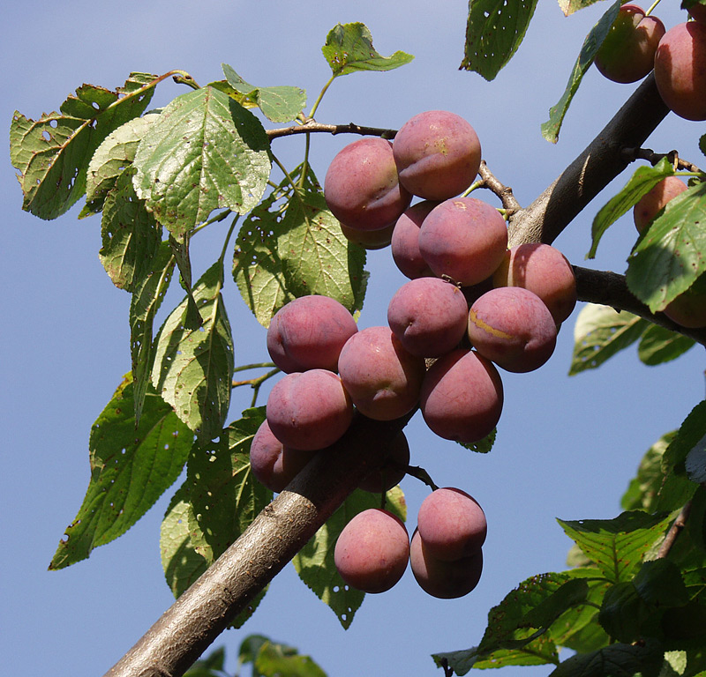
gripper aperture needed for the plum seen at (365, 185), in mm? 40 mm
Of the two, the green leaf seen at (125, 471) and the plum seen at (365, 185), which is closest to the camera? the plum
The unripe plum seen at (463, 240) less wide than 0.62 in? nope
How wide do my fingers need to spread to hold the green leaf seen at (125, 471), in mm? 43 mm
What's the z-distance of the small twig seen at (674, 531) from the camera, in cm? 54.8 cm
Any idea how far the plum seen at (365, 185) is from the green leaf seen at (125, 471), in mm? 213 mm
